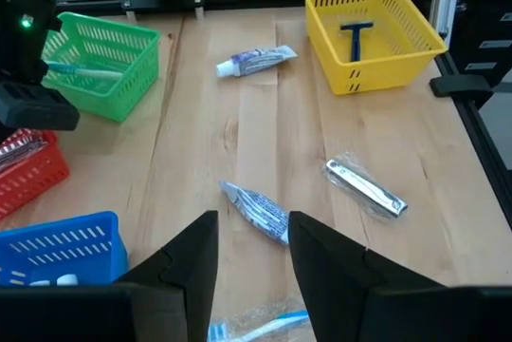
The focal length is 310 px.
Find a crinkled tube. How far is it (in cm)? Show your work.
Location: (261, 212)
Opposite edges: (248, 220), (265, 196)
Apparent size = √((265 − 248)² + (220 − 196)²) = 29 px
Actual size ≈ 2.6 cm
Distance from the camera = focal length × actual size / apparent size = 310 × 2.6 / 29 = 27.8 cm
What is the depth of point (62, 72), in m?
0.361
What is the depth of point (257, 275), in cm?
26.0
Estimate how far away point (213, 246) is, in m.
0.090
